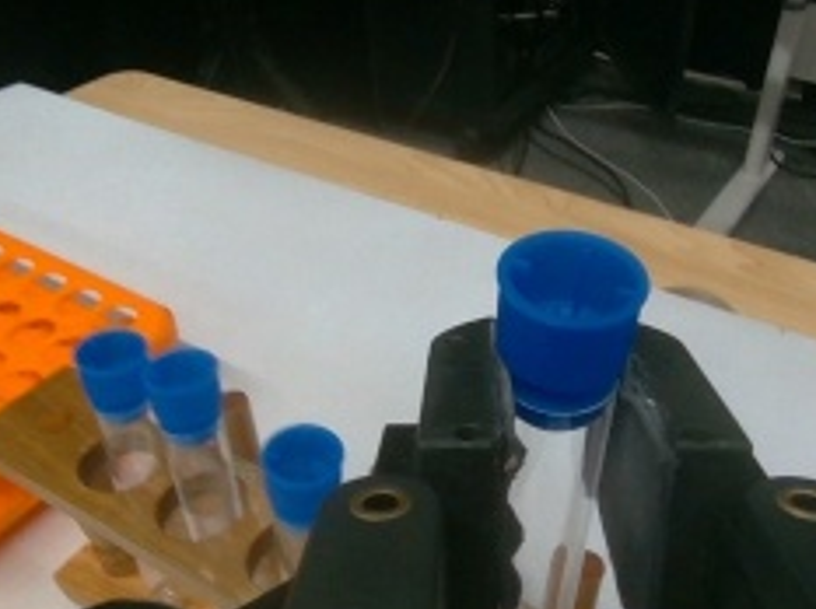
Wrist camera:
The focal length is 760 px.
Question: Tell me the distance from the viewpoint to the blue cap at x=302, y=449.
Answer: About 154 mm from the camera.

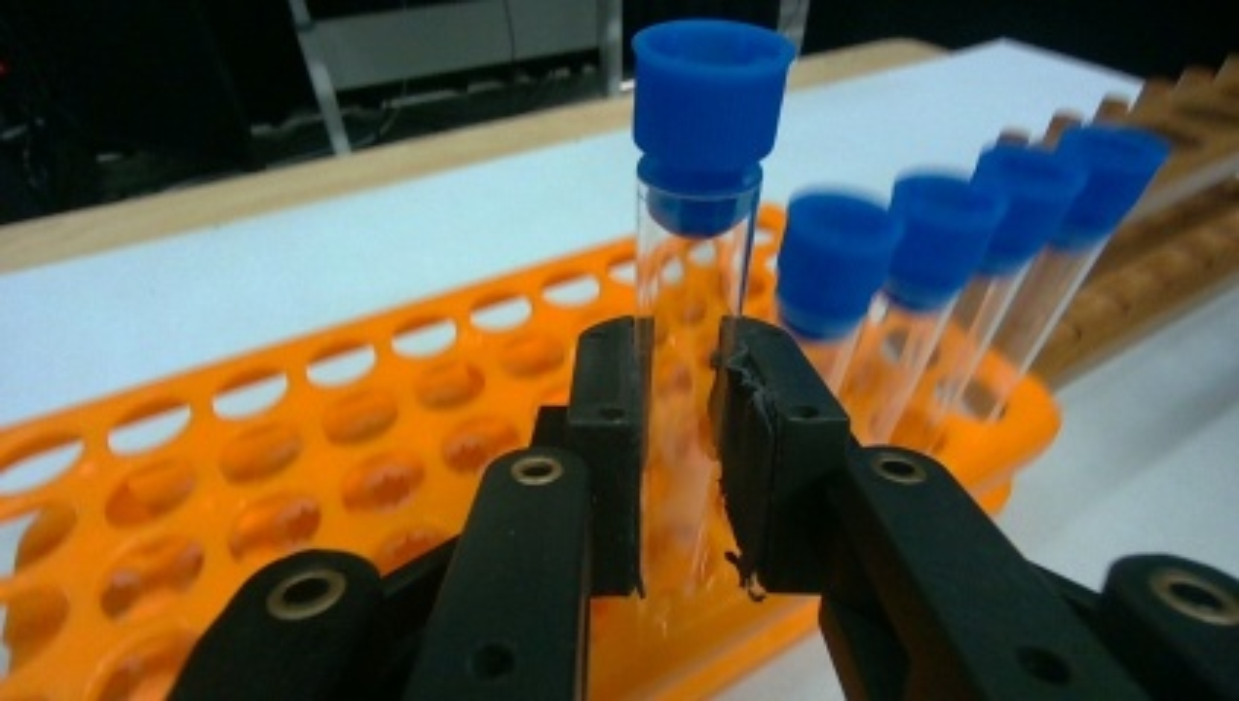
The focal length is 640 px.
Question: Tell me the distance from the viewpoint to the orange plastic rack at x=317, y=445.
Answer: About 147 mm from the camera.

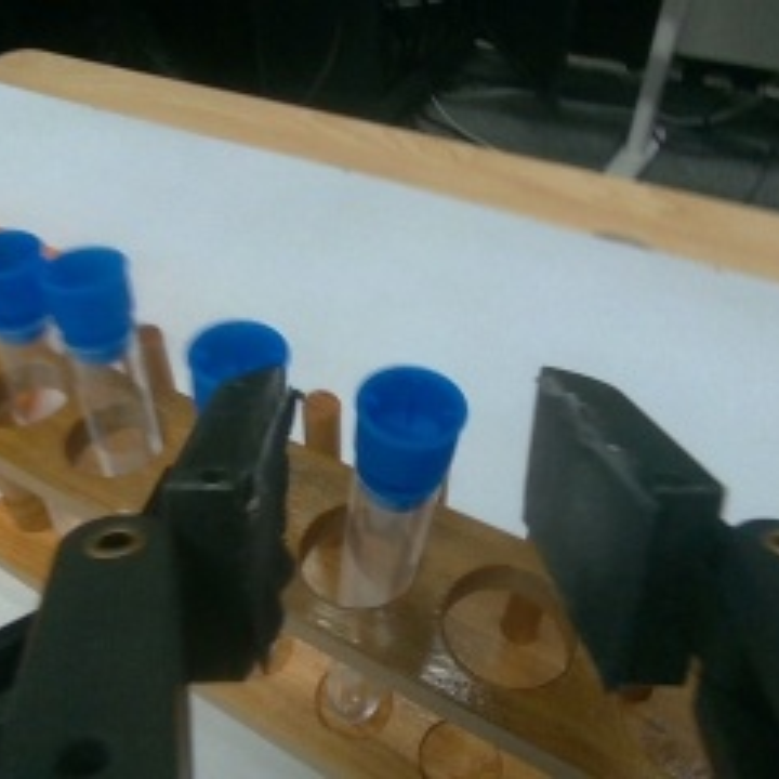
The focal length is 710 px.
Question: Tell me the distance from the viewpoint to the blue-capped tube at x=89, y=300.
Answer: About 128 mm from the camera.

